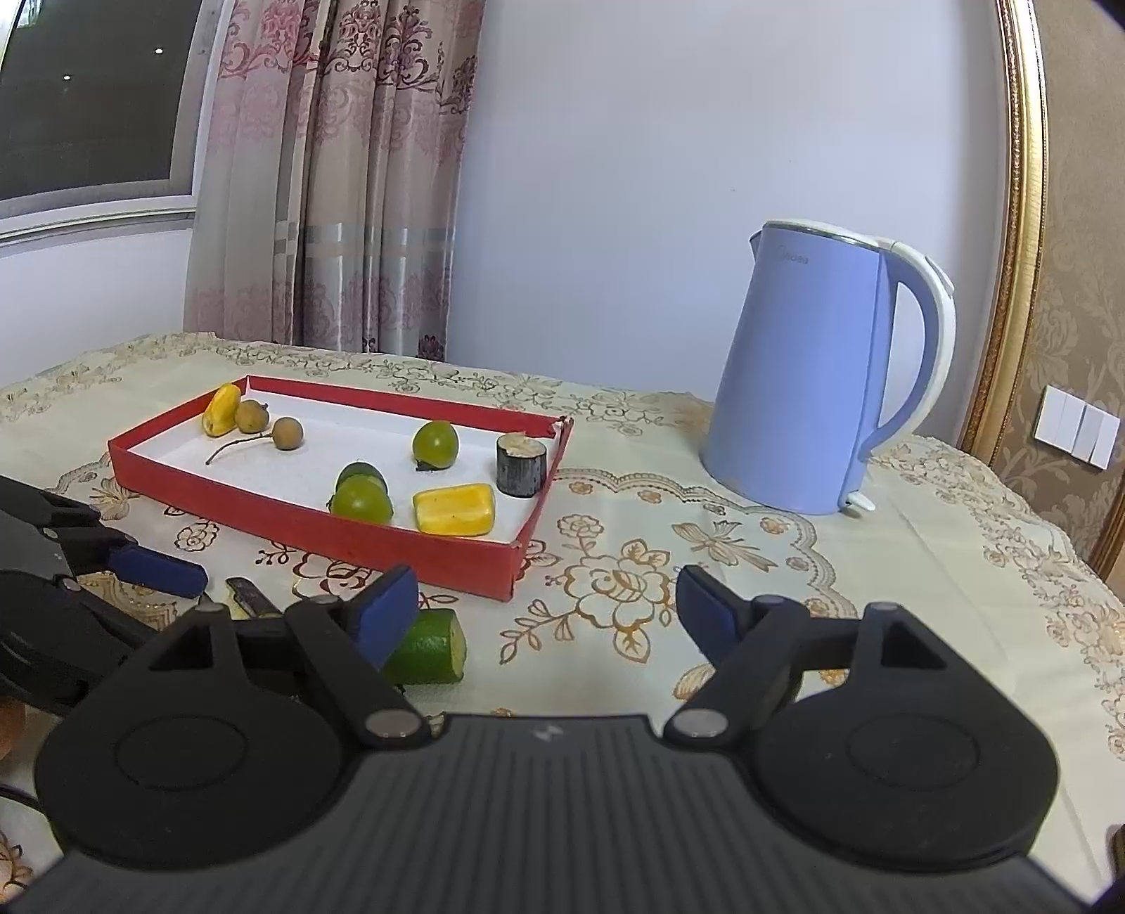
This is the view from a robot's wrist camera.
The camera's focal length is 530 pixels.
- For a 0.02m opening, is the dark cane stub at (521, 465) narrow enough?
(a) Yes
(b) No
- b
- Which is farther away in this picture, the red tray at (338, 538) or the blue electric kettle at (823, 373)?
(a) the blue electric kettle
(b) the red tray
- a
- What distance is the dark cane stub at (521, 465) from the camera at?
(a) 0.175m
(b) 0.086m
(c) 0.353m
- c
